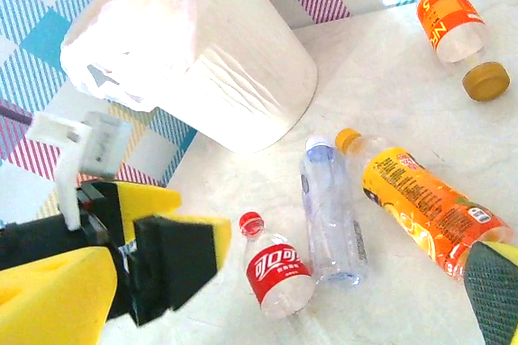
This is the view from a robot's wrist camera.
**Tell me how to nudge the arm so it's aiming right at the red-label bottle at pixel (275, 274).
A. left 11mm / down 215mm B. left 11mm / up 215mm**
A

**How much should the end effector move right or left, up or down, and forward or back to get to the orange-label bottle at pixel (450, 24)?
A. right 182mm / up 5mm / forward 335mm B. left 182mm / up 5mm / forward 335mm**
A

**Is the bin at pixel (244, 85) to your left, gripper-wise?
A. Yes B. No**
A

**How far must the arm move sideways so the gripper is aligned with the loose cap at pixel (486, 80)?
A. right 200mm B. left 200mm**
A

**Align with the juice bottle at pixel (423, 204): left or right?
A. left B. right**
B

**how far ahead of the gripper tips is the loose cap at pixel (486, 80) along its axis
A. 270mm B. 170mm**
A

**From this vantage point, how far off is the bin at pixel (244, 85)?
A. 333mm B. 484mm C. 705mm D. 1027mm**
B

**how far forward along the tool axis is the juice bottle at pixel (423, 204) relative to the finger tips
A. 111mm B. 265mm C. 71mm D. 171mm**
D

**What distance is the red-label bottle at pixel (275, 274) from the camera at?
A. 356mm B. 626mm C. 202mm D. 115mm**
A

